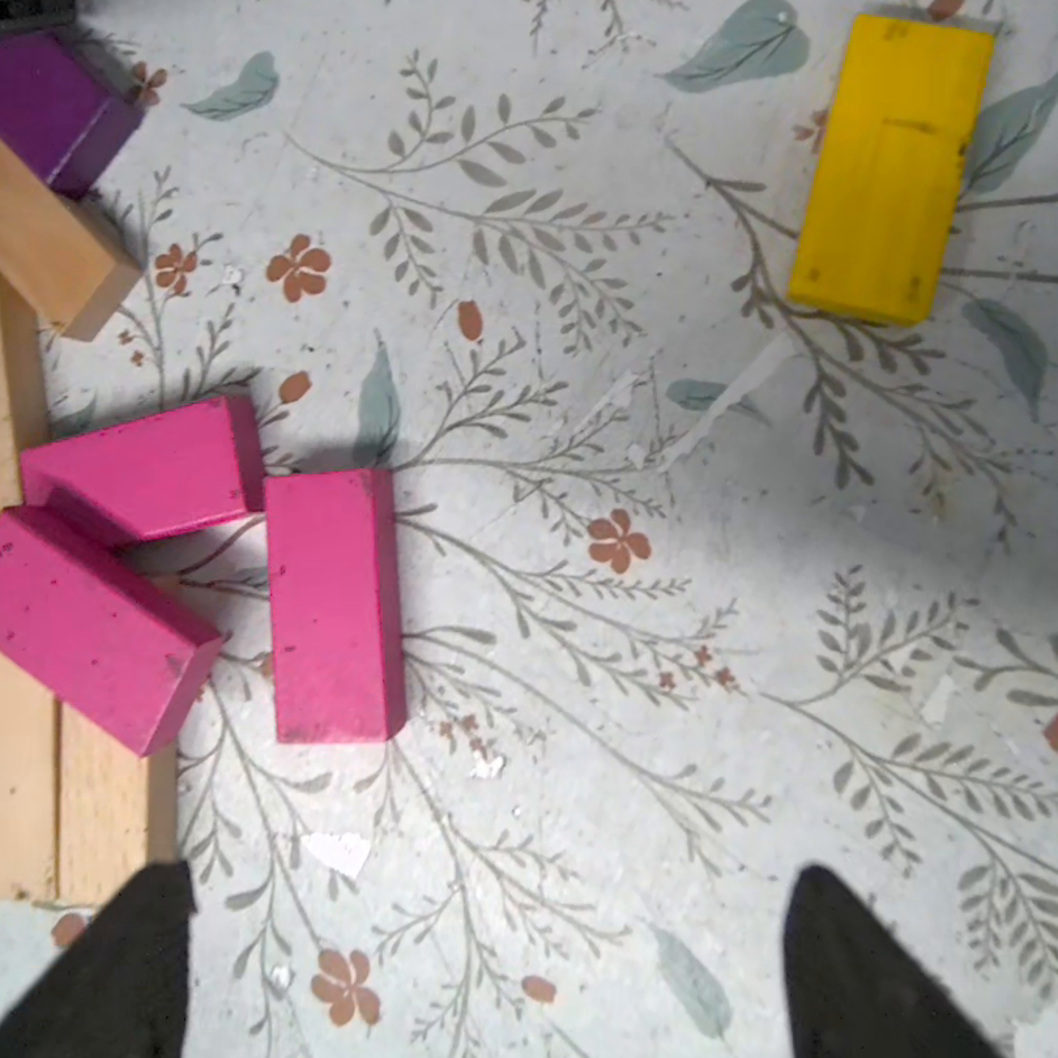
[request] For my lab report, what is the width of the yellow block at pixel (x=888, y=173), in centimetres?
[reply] 3.0
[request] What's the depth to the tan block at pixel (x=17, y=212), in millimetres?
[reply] 235
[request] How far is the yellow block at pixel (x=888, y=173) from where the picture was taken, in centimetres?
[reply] 19.1
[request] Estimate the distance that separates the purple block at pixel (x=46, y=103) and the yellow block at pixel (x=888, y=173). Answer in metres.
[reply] 0.212
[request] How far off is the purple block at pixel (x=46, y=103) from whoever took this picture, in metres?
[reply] 0.235
